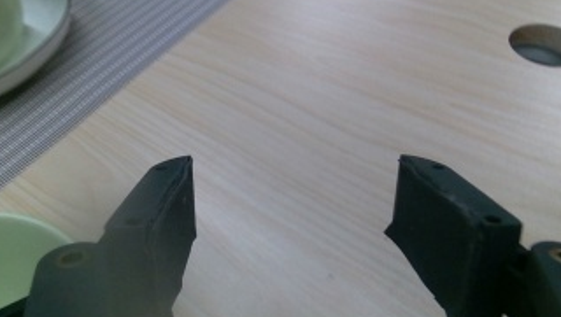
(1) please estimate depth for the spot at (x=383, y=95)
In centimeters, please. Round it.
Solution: 26 cm
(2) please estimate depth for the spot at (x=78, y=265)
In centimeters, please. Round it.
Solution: 6 cm
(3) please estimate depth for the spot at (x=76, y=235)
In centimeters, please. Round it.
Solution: 21 cm
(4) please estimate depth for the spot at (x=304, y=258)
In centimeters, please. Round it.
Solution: 20 cm
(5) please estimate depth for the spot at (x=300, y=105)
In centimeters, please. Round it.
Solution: 26 cm
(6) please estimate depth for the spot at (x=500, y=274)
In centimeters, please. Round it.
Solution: 7 cm
